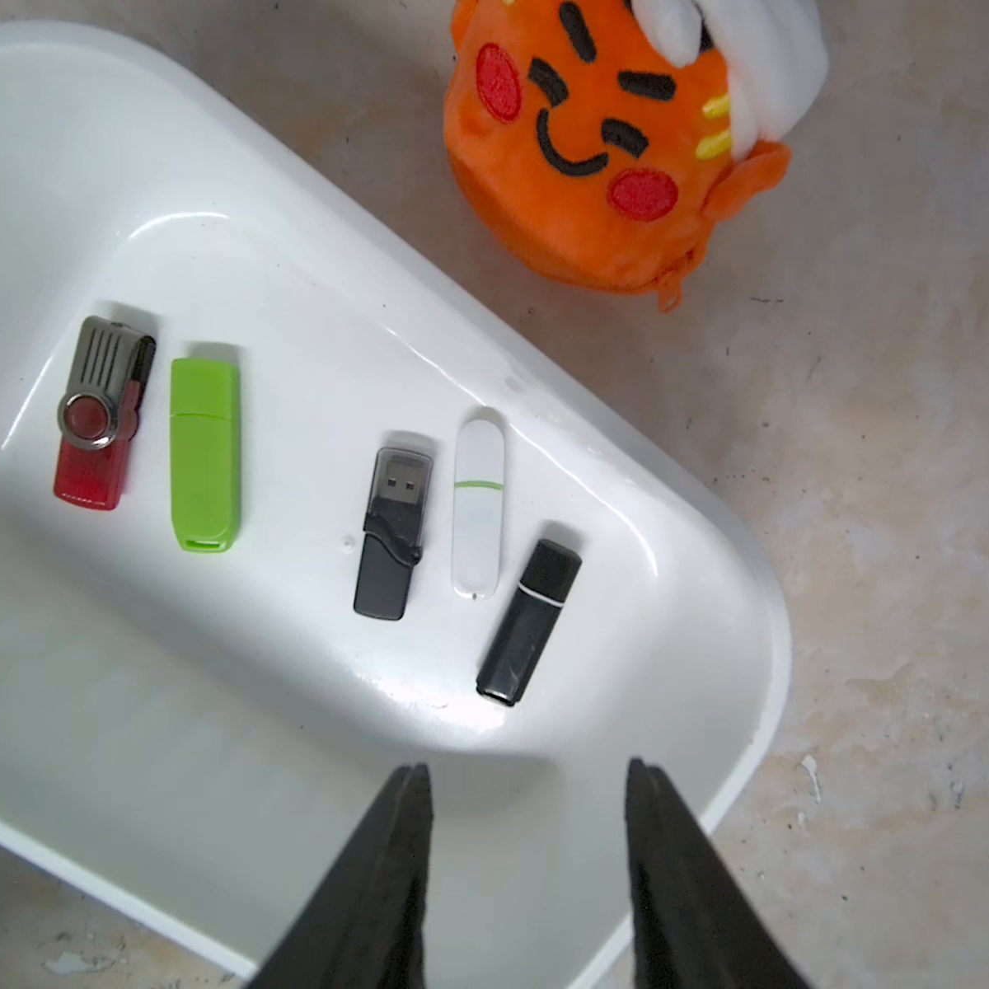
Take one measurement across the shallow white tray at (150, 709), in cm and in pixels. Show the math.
Real span ≈ 16.3 cm
Opposite edges: (48, 869), (417, 255)
Span in pixels = √((417 − 48)² + (869 − 255)²) = 716 px
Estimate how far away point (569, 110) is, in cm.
13.2
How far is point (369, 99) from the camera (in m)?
0.179
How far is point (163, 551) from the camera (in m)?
0.191
